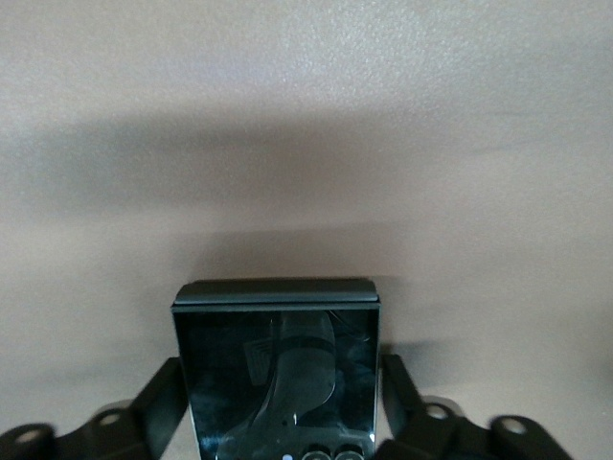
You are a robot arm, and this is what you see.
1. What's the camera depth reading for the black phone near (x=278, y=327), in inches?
5.1 inches
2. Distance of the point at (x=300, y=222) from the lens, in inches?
5.2 inches
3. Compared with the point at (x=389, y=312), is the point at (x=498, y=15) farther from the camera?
nope
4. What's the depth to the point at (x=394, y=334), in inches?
5.8 inches
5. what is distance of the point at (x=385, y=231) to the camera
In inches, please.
5.2 inches
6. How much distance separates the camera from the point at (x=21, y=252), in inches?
5.4 inches
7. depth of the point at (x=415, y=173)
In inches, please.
5.0 inches
